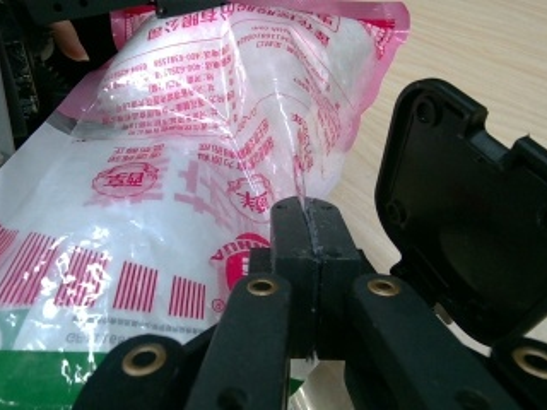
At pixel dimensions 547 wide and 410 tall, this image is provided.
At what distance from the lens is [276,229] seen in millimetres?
91

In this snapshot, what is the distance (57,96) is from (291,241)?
138mm

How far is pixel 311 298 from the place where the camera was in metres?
0.082

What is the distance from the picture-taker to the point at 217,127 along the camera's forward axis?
14.7 centimetres

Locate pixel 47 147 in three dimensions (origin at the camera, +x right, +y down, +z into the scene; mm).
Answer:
(-80, -20, 130)

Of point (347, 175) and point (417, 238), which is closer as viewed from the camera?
point (417, 238)

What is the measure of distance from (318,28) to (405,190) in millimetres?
79

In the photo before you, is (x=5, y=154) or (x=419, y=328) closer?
(x=419, y=328)

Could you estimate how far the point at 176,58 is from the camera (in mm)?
153

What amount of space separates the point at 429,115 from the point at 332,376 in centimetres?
16.2

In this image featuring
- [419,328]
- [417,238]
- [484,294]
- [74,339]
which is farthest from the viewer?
[417,238]

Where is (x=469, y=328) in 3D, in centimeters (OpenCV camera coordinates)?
(6.9, 4.4, 13.1)

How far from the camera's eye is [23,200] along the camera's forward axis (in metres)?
0.115

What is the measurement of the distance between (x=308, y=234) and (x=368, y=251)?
0.596 ft

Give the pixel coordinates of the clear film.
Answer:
(299, 169)

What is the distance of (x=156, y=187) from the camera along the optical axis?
0.413 feet

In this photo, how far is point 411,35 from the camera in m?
0.397

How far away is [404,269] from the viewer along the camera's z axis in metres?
0.157
